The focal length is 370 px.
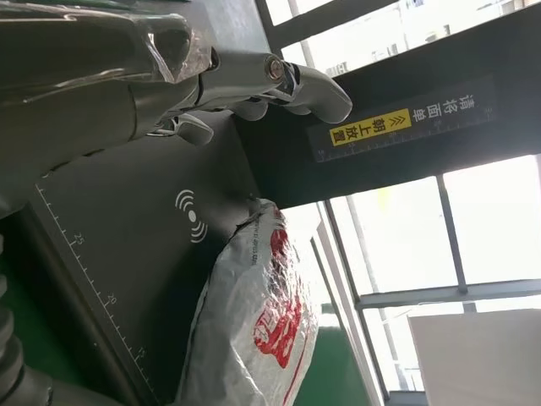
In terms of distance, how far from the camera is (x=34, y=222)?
202 mm

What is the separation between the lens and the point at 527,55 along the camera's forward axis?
1.134ft

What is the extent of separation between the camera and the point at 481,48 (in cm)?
35.4

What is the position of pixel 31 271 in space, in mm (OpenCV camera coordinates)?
(-140, 40, 207)

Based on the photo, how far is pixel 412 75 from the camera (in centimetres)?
37.9

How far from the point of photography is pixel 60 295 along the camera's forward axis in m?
0.21

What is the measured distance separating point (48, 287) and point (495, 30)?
423mm

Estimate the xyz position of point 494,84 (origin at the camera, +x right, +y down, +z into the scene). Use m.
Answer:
(0.216, -0.114, 0.359)

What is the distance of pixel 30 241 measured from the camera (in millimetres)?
203

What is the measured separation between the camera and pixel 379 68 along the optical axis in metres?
0.39

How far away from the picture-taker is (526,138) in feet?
1.20

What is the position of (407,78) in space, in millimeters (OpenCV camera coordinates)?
(140, -128, 381)

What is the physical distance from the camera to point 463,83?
366mm
